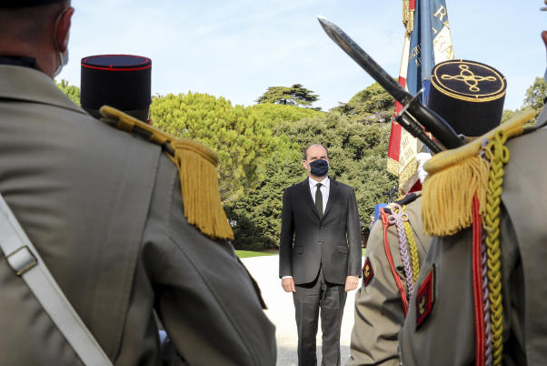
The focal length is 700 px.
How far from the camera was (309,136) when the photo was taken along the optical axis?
31.2 meters

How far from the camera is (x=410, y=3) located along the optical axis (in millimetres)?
10766

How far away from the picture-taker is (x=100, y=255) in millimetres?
1486

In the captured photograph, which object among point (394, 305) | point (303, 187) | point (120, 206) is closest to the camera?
point (120, 206)

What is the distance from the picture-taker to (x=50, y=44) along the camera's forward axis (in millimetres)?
1657

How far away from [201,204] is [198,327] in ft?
0.91

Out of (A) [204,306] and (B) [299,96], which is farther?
(B) [299,96]

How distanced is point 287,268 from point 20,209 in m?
5.64

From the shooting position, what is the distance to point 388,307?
2969 mm

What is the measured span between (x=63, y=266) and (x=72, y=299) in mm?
71

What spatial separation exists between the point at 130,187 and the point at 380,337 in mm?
1689

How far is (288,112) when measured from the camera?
1805 inches

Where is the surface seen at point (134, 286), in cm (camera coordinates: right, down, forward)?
(-30, 22, 152)

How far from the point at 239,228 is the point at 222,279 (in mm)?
26103

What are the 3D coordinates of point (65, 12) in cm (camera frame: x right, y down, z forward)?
(-49, -40, 166)

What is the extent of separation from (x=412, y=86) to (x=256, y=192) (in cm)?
1712

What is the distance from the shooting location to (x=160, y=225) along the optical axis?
5.10 feet

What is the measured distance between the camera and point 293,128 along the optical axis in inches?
1258

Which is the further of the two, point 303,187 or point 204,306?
point 303,187

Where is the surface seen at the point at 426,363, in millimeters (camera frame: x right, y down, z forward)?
(366, 432, 1672)

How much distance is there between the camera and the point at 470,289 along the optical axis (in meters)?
1.59

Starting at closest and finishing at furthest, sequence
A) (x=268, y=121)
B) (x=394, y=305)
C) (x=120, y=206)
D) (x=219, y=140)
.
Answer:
(x=120, y=206), (x=394, y=305), (x=219, y=140), (x=268, y=121)

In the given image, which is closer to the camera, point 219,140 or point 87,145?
point 87,145
